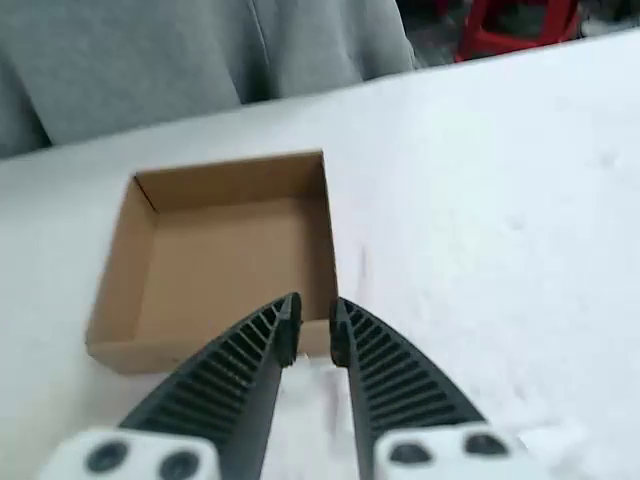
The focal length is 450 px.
i need the depth for the spot at pixel column 37, row 183
(in millimeters) Digits only.
431
i need the depth for the spot at pixel column 443, row 268
(in millimeters) Digits only.
335
i need the depth for the spot at pixel column 206, row 93
(in millimeters) Digits only.
483
i need the depth for the spot at pixel column 467, row 219
(in millimeters) Digits only.
357
i need the depth for the spot at pixel column 170, row 245
(in millimeters) Digits only.
390
i need the depth for the spot at pixel column 16, row 359
(in millimeters) Digits only.
326
